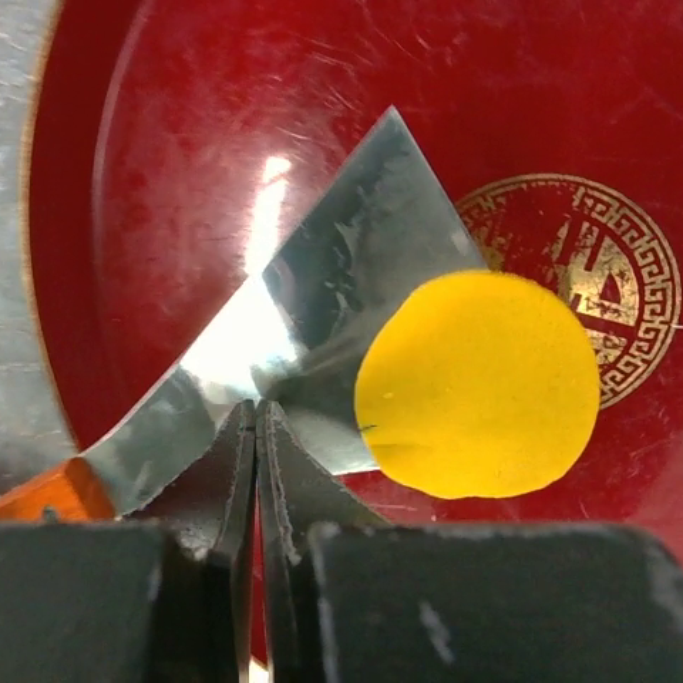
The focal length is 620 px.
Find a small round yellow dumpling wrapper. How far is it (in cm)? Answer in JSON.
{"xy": [477, 387], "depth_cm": 12.8}
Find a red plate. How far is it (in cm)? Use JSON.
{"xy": [641, 131], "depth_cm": 14.8}
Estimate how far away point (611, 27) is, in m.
0.14
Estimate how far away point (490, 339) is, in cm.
12.5
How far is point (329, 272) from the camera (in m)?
0.15
